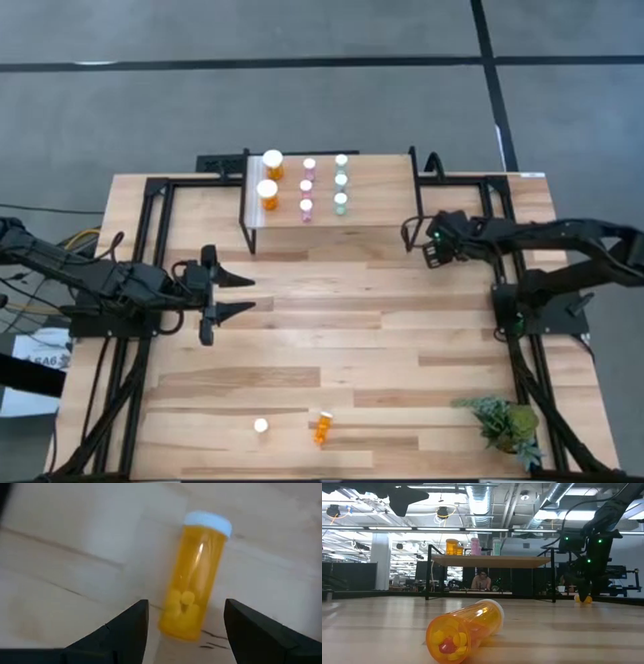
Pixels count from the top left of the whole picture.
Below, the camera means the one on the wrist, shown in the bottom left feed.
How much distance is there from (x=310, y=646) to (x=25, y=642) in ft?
0.412

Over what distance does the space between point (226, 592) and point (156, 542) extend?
0.052 m

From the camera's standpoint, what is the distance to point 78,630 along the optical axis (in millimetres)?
112

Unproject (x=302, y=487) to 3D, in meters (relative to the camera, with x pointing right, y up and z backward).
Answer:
(0.095, 0.058, -0.133)

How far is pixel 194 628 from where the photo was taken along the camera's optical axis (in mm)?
106

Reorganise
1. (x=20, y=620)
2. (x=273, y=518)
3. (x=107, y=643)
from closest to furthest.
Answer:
1. (x=107, y=643)
2. (x=20, y=620)
3. (x=273, y=518)

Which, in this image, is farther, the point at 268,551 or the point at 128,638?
the point at 268,551

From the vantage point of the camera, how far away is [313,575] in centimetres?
13.1

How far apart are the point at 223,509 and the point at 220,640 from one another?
0.080m

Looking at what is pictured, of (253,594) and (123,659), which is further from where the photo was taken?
(253,594)

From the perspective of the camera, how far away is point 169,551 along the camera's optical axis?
120mm

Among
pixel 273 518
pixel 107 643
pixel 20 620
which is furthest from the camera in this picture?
pixel 273 518

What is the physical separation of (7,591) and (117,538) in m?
0.063

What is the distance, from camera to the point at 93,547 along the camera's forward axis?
0.377 feet

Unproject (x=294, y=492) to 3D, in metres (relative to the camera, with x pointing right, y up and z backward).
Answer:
(0.089, 0.054, -0.132)

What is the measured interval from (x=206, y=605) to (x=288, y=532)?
0.076 meters

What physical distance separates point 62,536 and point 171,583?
0.211 ft

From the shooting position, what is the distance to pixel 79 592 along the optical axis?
0.371 ft

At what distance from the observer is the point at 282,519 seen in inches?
5.13

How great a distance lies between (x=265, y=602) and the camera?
0.126m

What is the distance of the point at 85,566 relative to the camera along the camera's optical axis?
114mm

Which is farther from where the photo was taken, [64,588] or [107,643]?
[64,588]

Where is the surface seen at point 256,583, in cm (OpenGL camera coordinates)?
(6.0, -0.6, -12.6)
